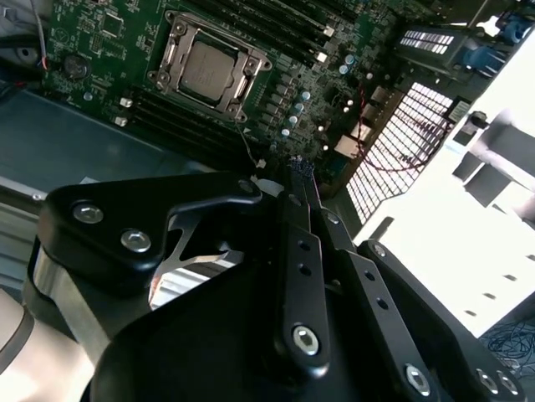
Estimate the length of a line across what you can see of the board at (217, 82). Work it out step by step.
True size ≈ 33.0 cm
Opposite edges: (43, 82), (388, 82)
Size in the image = 388 − 43 = 345 px
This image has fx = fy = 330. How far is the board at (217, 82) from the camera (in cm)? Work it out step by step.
Distance from the camera = focal length × true size / size in the image = 330 × 33.0 / 345 = 31.6 cm
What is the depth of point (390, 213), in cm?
22.8
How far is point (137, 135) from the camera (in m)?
0.341
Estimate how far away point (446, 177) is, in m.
0.196
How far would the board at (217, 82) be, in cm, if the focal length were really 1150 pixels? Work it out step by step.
Distance from the camera = focal length × true size / size in the image = 1150 × 33.0 / 345 = 110.0 cm
